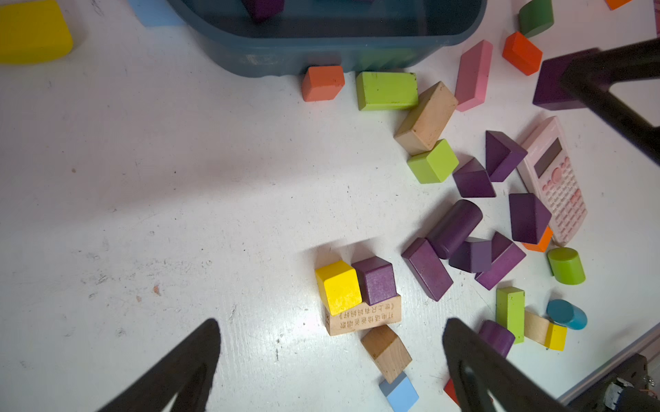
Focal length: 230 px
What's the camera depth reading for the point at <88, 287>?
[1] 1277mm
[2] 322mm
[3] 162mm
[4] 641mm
3
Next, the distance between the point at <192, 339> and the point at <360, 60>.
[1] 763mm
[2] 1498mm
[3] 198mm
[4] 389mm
3
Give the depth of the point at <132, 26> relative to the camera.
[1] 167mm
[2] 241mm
1
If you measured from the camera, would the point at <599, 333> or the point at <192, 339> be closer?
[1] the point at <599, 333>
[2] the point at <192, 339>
2
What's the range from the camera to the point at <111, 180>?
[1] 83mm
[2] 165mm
2
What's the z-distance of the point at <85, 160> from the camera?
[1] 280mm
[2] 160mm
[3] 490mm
2
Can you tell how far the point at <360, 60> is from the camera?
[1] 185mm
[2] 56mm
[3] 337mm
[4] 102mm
1
